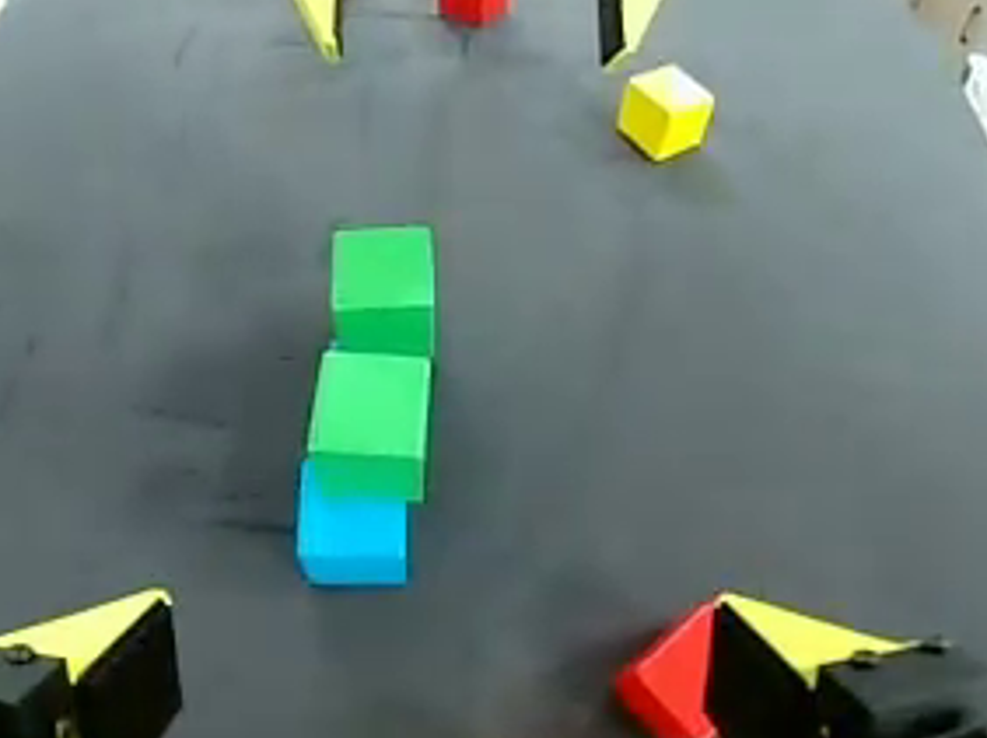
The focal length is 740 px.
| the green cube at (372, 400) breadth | 29 mm. |
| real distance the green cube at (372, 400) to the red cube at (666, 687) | 113 mm. |
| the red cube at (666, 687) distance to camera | 178 mm. |
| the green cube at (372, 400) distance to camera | 194 mm. |
